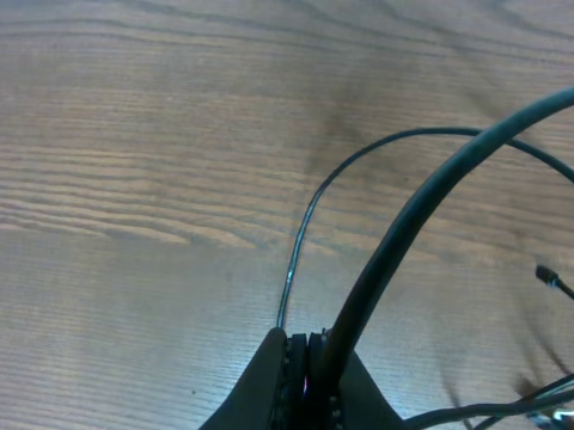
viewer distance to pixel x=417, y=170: 13.4 inches
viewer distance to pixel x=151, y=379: 13.3 inches
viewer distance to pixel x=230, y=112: 14.5 inches
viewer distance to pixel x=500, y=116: 13.4 inches
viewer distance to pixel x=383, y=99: 13.9 inches
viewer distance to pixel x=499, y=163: 13.2 inches
